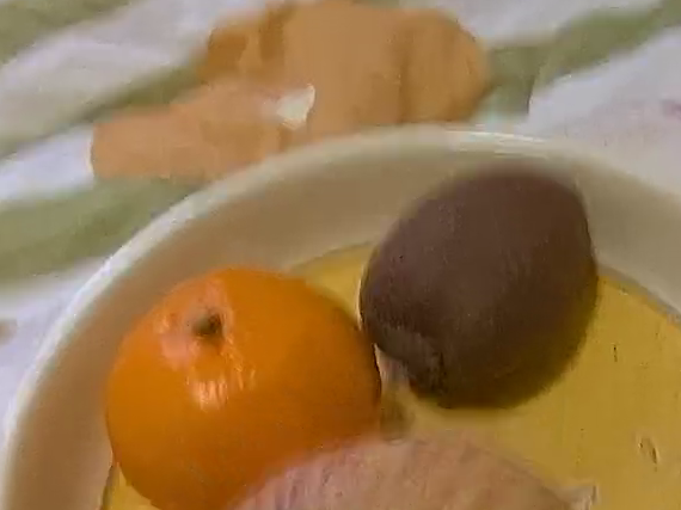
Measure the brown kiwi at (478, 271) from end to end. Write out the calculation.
Real size ≈ 5.4 cm
Opposite edges: (419, 203), (561, 365)
Size in pixels = √((561 - 419)² + (365 - 203)²) = 215 px
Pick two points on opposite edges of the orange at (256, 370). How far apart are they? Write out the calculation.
Real size ≈ 6.0 cm
Opposite edges: (116, 462), (346, 312)
Size in pixels = √((346 - 116)² + (462 - 312)²) = 275 px
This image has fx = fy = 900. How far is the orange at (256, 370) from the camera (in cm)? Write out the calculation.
Depth = focal length × real size / size in pixels = 900 × 6.0 / 275 = 19.6 cm
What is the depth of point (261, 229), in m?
0.240
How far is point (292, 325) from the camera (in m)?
0.184
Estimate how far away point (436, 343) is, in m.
0.202
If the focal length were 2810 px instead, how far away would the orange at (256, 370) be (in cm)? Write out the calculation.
Depth = focal length × real size / size in pixels = 2810 × 6.0 / 275 = 61.3 cm
